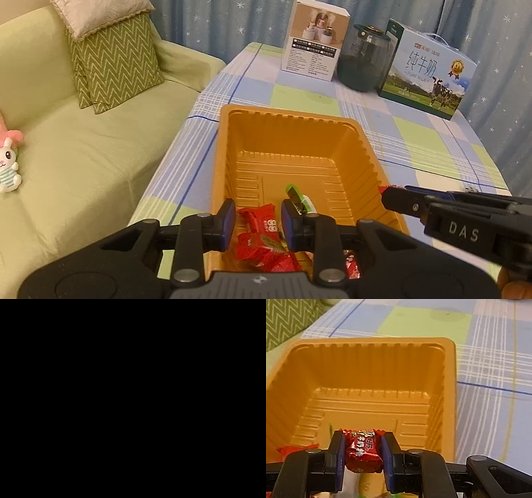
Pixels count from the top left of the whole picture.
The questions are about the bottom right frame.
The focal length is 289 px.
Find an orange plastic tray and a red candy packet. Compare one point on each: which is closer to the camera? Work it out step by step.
Orange plastic tray: pixel (375, 366), depth ≈ 35.7 cm
Red candy packet: pixel (364, 450), depth ≈ 12.5 cm
Compare the depths: 12.5 < 35.7
Closer to the camera: red candy packet
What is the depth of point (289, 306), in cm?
114.7
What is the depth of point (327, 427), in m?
0.34
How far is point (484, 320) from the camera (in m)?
0.45
